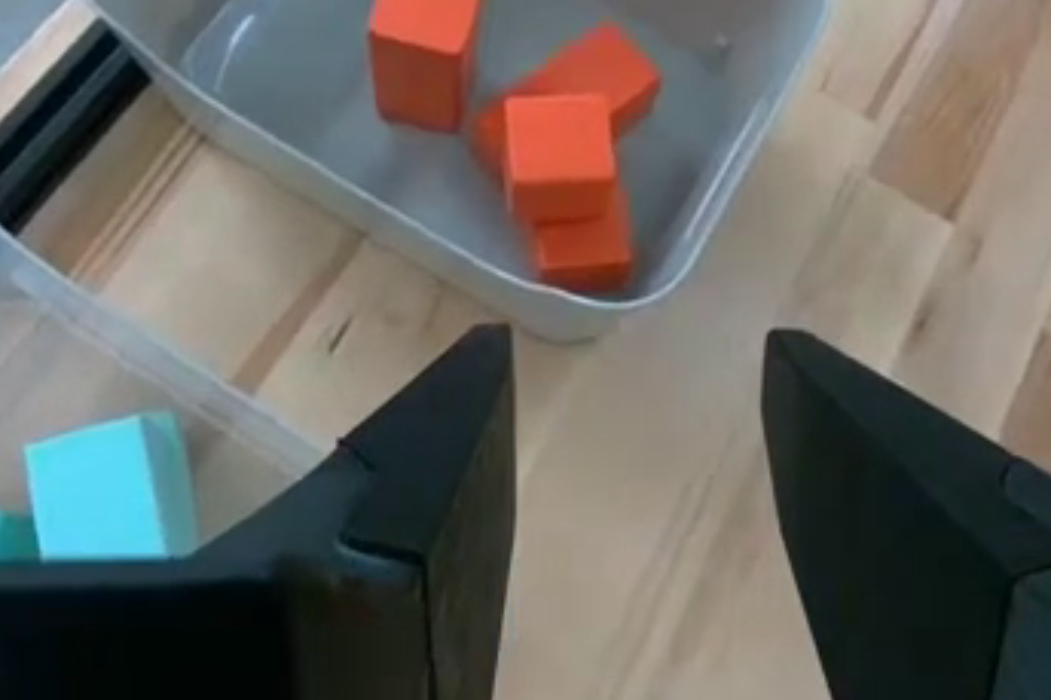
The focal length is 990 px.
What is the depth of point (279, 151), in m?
0.30
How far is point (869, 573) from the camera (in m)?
0.08
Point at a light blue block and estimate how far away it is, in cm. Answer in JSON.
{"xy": [114, 502], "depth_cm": 25.2}
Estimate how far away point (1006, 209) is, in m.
0.37
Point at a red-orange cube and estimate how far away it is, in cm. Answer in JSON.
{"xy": [420, 25], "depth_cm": 29.8}
